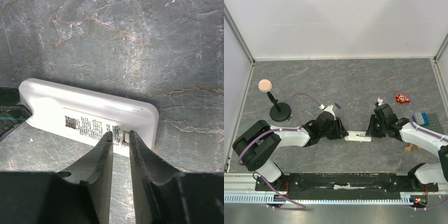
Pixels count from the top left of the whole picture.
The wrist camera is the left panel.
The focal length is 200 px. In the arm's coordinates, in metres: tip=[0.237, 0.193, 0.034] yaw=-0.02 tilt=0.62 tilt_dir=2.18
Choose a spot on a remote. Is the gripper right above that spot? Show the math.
Remote: at (89, 109)
Spot straight below the gripper: (124, 131)
Gap right in the image ≈ -0.030 m
Gap up in the image ≈ 0.013 m
Image right, in the arm's axes = (cos(yaw), sin(yaw)) = (cos(-0.02), sin(-0.02)) = (1.000, -0.020)
Image up, in the arm's axes = (-sin(yaw), cos(yaw)) = (0.020, 1.000)
Move = gap right × image right + gap up × image up = -0.030 × (1.000, -0.020) + 0.013 × (0.020, 1.000) = (-0.030, 0.014) m
Target = tip + move = (0.237, 0.193) + (-0.030, 0.014) = (0.207, 0.207) m
Distance to move = √((-0.030)² + 0.014²) = 0.033 m
Lined up (within 0.02 m)? 0.033 ≥ 0.02, so no
